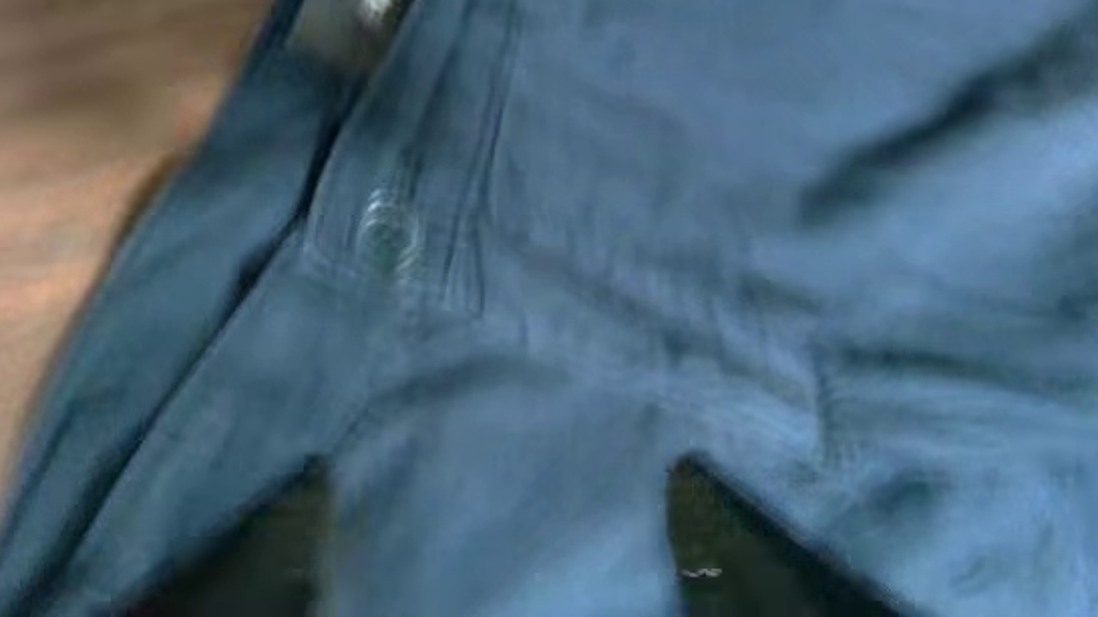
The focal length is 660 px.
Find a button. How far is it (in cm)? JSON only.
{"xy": [391, 244], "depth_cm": 17.2}
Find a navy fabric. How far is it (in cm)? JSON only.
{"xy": [741, 121], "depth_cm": 19.6}
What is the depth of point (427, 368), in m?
0.18
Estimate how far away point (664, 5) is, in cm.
18.2
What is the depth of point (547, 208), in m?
0.18
